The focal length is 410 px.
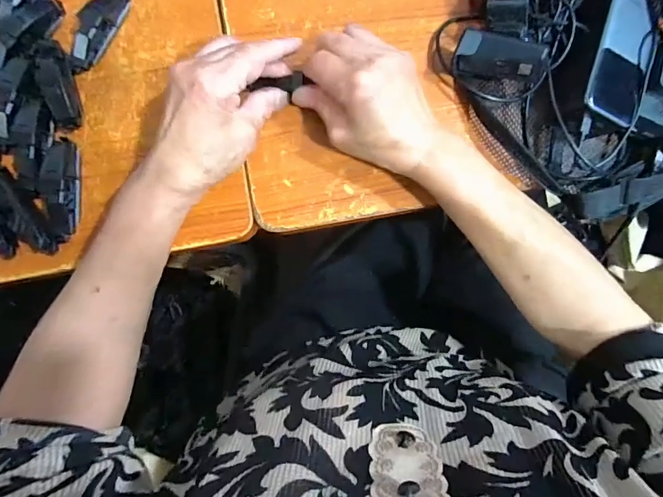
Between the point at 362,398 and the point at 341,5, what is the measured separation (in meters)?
0.337

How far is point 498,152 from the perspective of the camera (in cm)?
35.7

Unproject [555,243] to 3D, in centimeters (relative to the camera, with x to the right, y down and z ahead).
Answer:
(17.0, -0.4, 29.0)

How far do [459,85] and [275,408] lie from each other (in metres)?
0.305

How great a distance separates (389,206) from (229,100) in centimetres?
15.4

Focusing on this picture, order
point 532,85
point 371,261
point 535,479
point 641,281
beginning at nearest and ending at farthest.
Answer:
point 535,479, point 532,85, point 371,261, point 641,281

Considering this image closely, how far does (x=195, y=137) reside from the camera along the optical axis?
0.295 m

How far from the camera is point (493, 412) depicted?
10.00 inches

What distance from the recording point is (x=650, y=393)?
24.0 centimetres

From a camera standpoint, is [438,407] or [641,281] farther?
[641,281]

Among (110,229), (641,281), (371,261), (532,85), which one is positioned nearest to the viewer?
(110,229)

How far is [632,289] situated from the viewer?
870 millimetres

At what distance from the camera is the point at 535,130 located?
35.6cm

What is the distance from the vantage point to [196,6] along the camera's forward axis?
0.368 metres

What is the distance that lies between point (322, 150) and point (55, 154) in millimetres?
206

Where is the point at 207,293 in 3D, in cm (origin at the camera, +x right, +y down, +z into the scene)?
(-22.5, 8.1, 81.4)

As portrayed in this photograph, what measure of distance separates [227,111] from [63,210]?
0.160 m

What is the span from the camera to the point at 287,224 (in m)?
0.353

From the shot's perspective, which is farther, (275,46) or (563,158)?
(563,158)

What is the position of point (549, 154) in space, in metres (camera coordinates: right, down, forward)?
(0.206, -0.089, 0.356)

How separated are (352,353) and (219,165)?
0.613ft

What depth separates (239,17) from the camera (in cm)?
36.6
